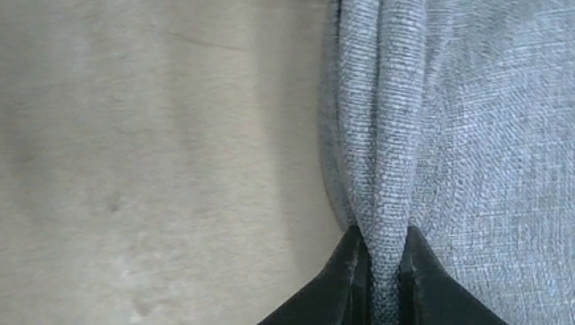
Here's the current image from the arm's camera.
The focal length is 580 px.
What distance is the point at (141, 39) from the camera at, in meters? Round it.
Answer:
Somewhere near 0.17 m.
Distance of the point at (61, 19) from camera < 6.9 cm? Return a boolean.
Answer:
false
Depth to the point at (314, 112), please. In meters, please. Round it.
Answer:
It's 0.16 m away.
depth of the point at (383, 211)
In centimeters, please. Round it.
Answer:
Looks like 12 cm.
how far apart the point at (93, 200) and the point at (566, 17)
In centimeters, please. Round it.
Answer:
Approximately 14 cm.
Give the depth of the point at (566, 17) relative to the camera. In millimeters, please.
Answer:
The depth is 146 mm.
